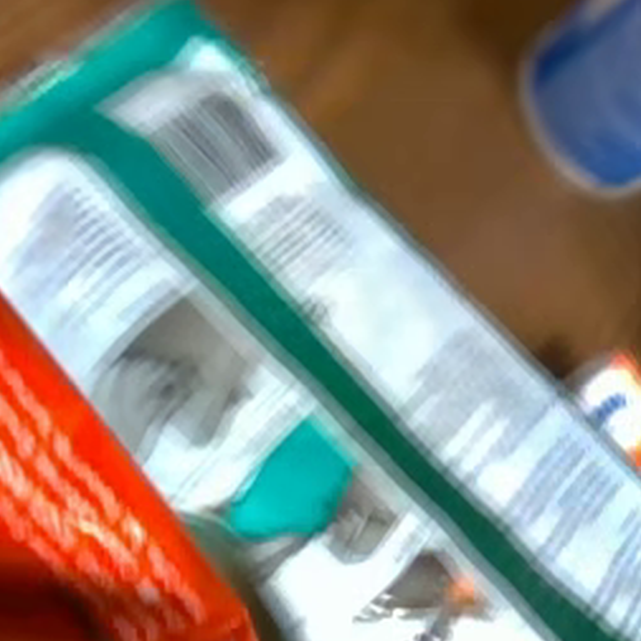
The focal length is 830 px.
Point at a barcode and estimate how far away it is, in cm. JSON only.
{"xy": [211, 140], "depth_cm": 25.0}
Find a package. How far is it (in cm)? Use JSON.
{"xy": [487, 583], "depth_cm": 23.5}
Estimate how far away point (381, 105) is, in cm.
30.0
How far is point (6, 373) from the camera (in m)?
0.061
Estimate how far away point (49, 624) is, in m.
0.062
